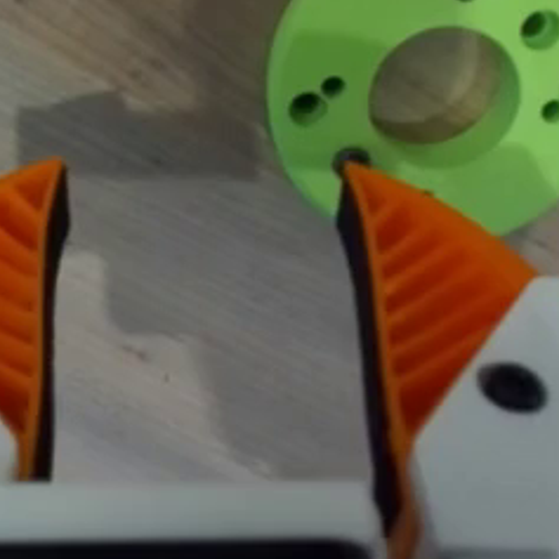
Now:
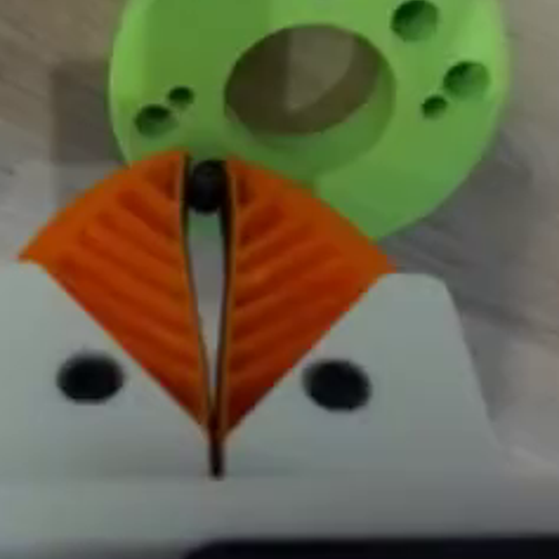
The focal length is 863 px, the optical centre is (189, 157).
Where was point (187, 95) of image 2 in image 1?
[339, 85]
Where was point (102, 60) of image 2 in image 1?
[258, 59]
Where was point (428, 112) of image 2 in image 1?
[547, 114]
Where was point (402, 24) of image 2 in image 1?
[530, 34]
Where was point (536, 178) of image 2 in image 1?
out of view
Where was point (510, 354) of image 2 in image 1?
out of view
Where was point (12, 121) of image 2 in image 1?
[169, 114]
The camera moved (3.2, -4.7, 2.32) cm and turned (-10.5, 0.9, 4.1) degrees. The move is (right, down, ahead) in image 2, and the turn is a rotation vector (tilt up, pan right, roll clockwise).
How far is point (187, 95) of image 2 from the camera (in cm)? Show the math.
In image 1: (339, 85)
Lens distortion: small
Without the rotation = (339, 85) rotated by (10.5, -0.9, -4.1) degrees = (318, -89)
Disparity in y = -89 − 95 = -184 px
Pixels from centre = -89 − 157 = -246 px
Depth = (focal length × move down − pixels from centre × move ahead) / disparity = (863 × (-4.7) − (-246) × 2.32) / (-184) = (-4056.1 − (-570.72)) / (-184) = -3485.38 / (-184) = 18.9 cm
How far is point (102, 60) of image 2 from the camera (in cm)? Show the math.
In image 1: (258, 59)
Lens distortion: small
Without the rotation = (258, 59) rotated by (10.5, -0.9, -4.1) degrees = (234, -111)
Disparity in y = -111 − 60 = -171 px
Pixels from centre = -111 − 157 = -268 px
Depth = (focal length × move down − pixels from centre × move ahead) / disparity = (863 × (-4.7) − (-268) × 2.32) / (-171) = (-4056.1 − (-621.76)) / (-171) = -3434.34 / (-171) = 20.1 cm
